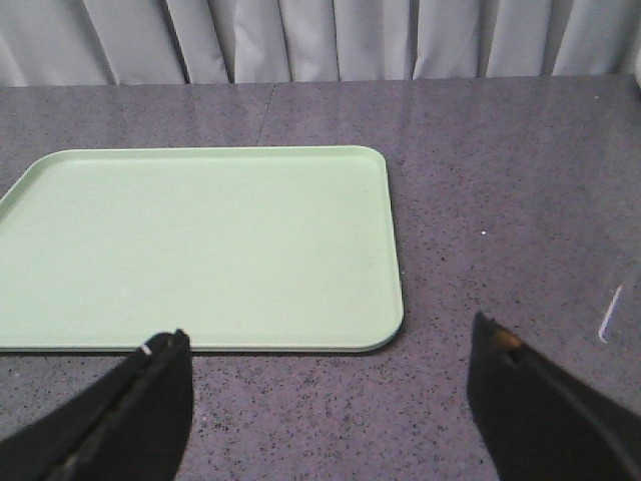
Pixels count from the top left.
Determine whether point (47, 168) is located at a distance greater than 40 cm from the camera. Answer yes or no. yes
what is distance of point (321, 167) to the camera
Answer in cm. 52.3 cm
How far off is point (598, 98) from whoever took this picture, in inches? 24.4 in
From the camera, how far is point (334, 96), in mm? 667 mm
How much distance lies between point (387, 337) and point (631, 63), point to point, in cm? 58.0 cm
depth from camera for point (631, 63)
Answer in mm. 667 mm
